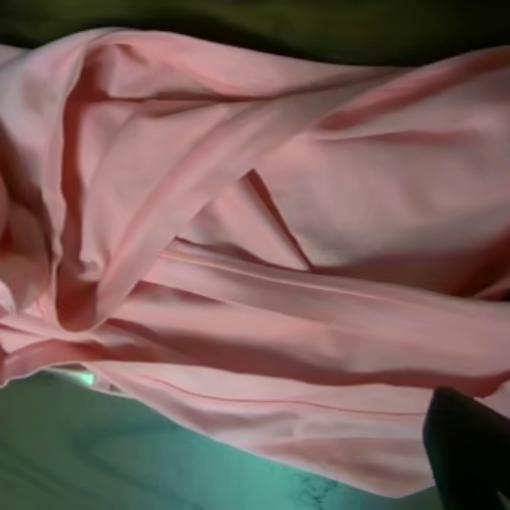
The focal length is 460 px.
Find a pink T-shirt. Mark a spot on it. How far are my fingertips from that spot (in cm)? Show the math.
Where the fingertips would meet: pixel (197, 421), depth ≈ 9.5 cm
Pink T-shirt: pixel (217, 225), depth ≈ 20.7 cm
Forward = object depth − fingertip depth = 20.7 − 9.5 = 11.2 cm
Right of the fingertips ≈ 0.9 cm
Down from the fingertips ≈ -4.7 cm
Straight-line distance = √(forward² + right² + down²) = √(11.2² + 0.9² + (-4.7)²) = 12.2 cm
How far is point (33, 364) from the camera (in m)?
0.249
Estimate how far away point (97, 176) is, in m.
0.222
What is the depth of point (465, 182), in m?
0.174
